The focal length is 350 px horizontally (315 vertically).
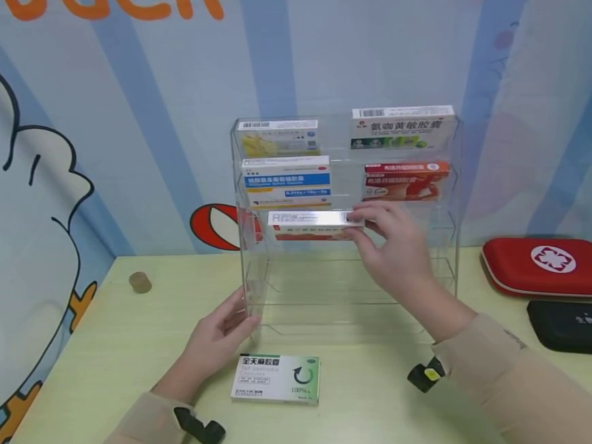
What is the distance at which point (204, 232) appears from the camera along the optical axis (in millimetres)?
699

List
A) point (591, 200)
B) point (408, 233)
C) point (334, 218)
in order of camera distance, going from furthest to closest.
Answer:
point (591, 200), point (334, 218), point (408, 233)

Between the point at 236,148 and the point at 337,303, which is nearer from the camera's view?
the point at 236,148

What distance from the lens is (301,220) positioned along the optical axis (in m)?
0.471

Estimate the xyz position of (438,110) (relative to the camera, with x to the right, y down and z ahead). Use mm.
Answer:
(184, -159, 449)

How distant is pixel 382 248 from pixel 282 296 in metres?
0.285

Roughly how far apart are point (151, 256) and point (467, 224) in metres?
0.631

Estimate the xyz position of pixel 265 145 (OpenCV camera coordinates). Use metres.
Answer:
(-0.044, -0.121, 0.507)

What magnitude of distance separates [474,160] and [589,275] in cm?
29.8

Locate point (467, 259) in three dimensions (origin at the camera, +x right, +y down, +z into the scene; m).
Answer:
(0.329, 0.079, 0.668)

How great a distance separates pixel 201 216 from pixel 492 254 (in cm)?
54.8

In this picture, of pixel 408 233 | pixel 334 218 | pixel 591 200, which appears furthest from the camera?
pixel 591 200

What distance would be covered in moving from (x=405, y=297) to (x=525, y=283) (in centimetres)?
32.8

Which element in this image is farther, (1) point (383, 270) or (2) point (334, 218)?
(2) point (334, 218)

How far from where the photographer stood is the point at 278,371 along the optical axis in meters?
0.525

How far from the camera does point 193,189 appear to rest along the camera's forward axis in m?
0.624

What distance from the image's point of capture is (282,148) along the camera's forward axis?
0.517 m

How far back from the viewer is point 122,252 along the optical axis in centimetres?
74.3

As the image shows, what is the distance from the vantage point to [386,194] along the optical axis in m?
0.512

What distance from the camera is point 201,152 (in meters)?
0.561

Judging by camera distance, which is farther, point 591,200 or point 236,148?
point 591,200

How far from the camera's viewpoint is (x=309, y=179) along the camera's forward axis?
495mm

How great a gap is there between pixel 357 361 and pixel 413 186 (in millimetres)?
303
